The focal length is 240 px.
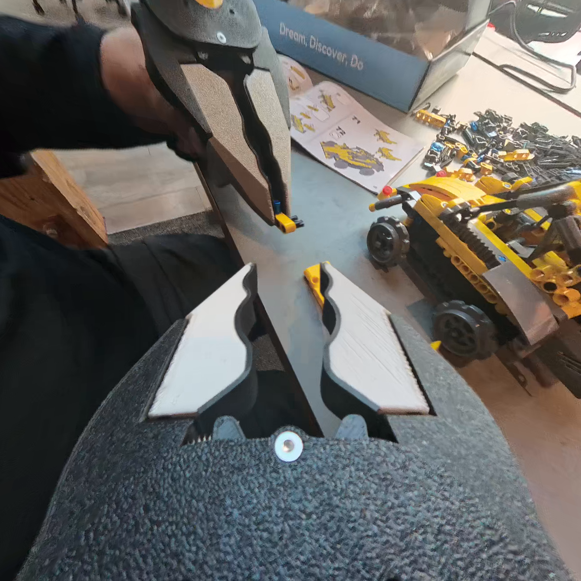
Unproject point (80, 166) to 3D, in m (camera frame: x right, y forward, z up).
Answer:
(-1.028, 1.196, 0.608)

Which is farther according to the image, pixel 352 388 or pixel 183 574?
pixel 352 388

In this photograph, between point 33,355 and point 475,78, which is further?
point 475,78

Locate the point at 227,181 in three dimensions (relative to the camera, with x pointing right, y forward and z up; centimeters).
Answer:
(-4.6, 18.0, 8.1)

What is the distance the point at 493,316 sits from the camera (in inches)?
6.34

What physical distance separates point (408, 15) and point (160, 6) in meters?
0.34

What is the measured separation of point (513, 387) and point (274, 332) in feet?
0.55

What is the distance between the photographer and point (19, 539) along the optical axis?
12.2 cm

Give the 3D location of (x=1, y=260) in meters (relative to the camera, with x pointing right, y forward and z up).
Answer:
(-0.191, 0.161, 0.020)

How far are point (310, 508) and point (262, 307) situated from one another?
5.60 inches

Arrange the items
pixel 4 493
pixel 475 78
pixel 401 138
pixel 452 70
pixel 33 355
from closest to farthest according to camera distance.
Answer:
pixel 4 493
pixel 33 355
pixel 401 138
pixel 452 70
pixel 475 78

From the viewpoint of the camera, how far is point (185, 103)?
0.458ft

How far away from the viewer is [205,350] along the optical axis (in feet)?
0.26

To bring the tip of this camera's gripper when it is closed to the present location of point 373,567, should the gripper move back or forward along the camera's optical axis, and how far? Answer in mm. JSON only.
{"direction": "back", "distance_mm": 115}

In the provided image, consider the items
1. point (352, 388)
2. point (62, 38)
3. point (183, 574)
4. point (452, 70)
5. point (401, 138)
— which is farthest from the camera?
point (452, 70)

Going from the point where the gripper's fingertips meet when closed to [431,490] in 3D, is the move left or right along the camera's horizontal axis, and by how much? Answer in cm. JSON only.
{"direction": "right", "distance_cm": 2.7}

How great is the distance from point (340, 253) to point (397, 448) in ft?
0.56

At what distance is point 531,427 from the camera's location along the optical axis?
154mm

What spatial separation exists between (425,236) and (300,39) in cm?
37.9

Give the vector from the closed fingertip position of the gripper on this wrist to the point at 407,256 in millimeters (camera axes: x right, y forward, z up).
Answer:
(103, 61, 16)

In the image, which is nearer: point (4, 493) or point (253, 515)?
point (253, 515)

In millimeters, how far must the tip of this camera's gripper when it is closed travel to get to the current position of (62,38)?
258

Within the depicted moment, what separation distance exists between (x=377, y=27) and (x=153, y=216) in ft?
3.46

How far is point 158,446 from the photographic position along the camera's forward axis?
0.06 metres

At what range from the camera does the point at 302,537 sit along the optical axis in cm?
4.0

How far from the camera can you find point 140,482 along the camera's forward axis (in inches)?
1.81

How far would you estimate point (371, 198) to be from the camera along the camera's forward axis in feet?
0.81
